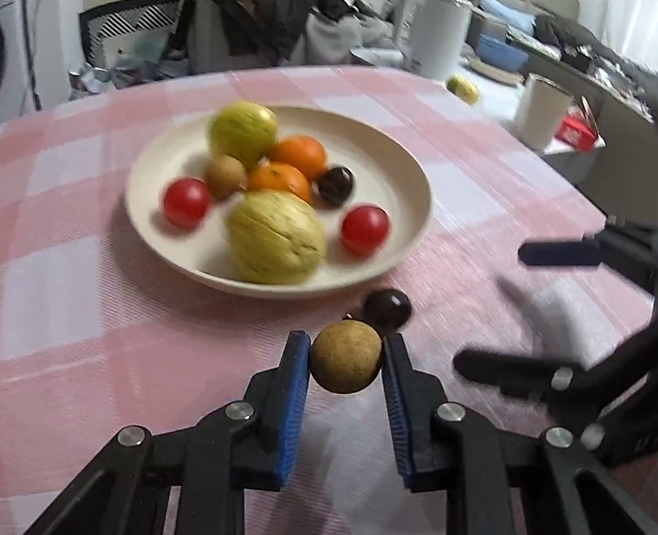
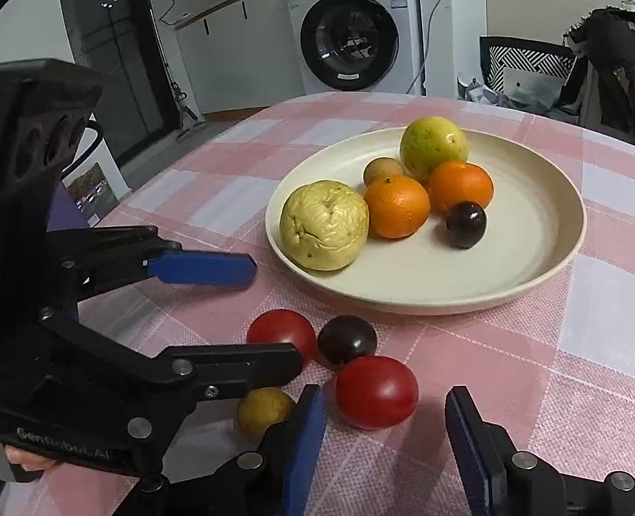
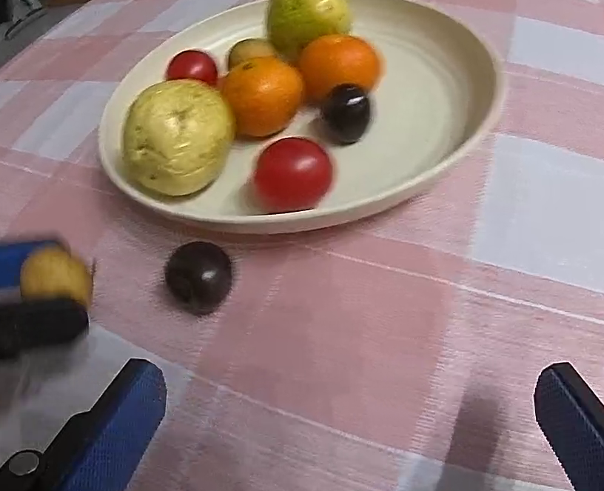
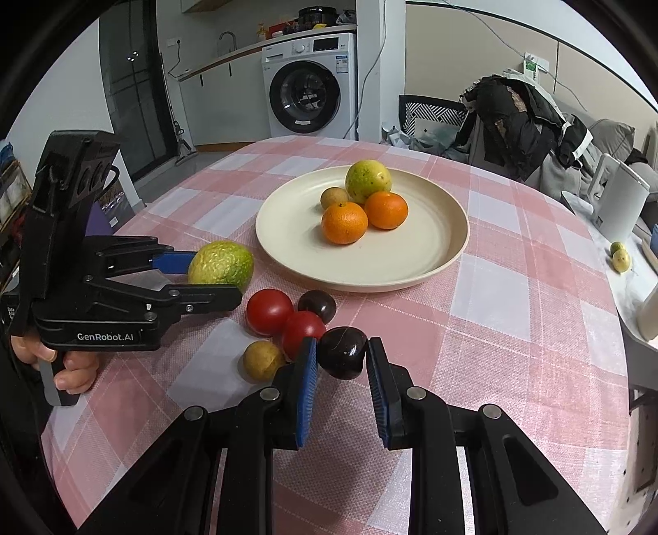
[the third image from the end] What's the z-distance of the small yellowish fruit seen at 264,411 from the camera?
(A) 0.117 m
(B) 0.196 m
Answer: A
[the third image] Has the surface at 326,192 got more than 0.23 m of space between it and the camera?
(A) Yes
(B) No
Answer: B
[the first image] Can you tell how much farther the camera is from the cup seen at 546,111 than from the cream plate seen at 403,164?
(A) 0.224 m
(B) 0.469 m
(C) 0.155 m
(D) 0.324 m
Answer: D
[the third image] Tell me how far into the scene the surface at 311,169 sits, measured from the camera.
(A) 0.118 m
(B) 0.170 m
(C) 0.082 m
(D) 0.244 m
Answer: B
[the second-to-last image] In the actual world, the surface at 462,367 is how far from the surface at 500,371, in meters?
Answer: 0.013 m
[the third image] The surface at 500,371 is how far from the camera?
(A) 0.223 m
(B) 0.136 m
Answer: B
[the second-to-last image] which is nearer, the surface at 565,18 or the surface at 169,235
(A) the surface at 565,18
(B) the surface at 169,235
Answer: B
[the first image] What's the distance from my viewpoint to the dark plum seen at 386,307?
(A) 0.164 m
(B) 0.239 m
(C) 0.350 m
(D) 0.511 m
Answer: A
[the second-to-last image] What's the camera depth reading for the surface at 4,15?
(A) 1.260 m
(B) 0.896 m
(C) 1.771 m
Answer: C
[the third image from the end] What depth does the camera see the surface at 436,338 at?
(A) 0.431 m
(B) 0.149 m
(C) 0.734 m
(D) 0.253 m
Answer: B
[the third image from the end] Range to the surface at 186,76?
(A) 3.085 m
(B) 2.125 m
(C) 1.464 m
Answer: B
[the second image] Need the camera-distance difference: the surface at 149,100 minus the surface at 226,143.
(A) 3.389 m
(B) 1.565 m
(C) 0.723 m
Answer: B
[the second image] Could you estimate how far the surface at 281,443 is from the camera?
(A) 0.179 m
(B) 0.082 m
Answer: B
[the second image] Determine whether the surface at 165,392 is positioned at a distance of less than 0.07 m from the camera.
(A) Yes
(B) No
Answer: B
